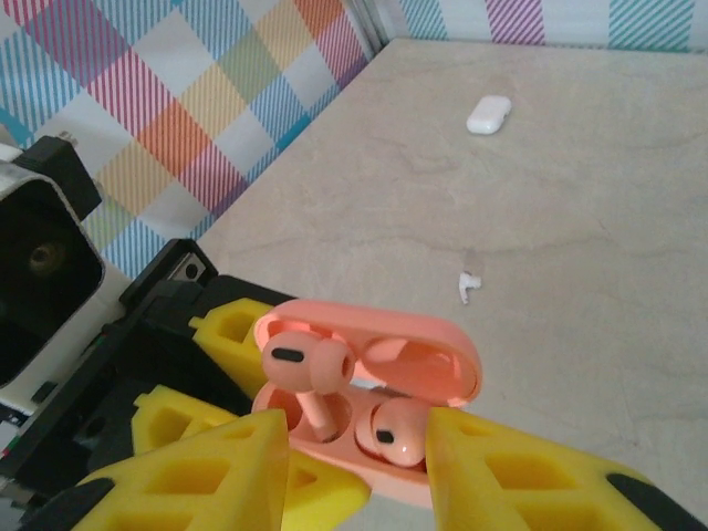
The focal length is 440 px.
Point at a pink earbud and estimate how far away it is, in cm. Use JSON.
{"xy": [311, 365], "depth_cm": 10.0}
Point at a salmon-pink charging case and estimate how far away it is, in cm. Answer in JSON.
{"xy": [418, 356], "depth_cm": 10.4}
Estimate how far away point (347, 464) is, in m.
0.108
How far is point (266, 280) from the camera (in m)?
0.579
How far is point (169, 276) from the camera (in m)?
0.173
